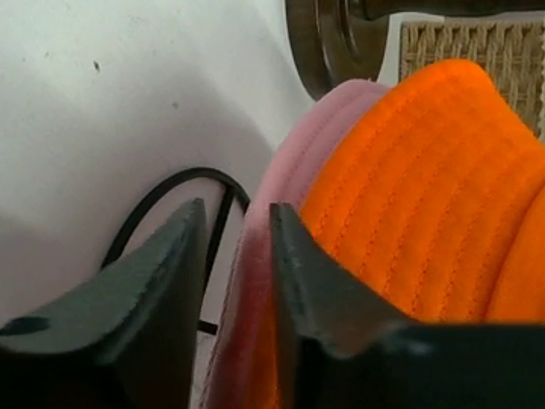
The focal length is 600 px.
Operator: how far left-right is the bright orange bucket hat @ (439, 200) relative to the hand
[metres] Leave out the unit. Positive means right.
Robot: 0.054
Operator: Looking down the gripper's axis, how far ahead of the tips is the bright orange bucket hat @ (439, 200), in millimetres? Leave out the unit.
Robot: 11
